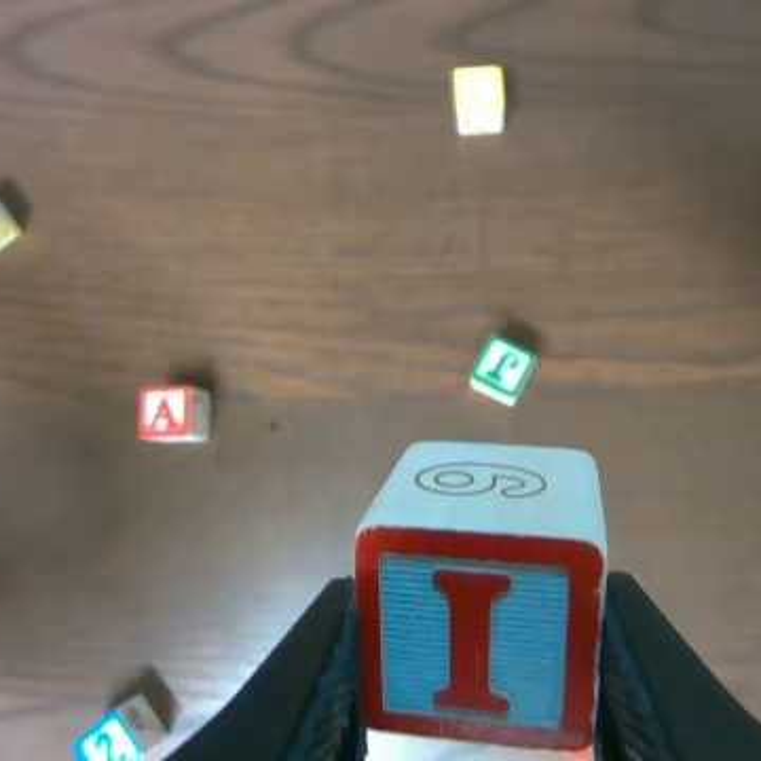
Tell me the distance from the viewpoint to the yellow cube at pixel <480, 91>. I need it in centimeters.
42.6cm from the camera.
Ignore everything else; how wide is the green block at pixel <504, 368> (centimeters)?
Roughly 3.1cm.
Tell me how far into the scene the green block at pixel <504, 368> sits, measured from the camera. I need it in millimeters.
It's roughly 398mm from the lens.
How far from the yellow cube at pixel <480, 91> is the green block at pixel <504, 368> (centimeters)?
Estimated: 17.5cm.
